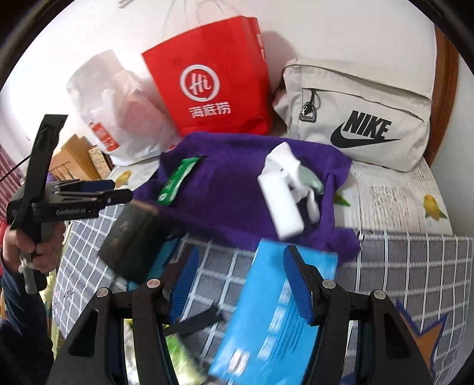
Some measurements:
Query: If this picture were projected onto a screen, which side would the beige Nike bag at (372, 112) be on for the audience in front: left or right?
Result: Right.
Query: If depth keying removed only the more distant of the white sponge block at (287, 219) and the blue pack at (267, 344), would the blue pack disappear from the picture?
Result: No.
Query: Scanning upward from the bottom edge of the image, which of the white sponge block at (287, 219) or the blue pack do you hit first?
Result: The blue pack.
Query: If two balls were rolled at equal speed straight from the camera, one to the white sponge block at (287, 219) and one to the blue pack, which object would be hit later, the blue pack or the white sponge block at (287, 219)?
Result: The white sponge block.
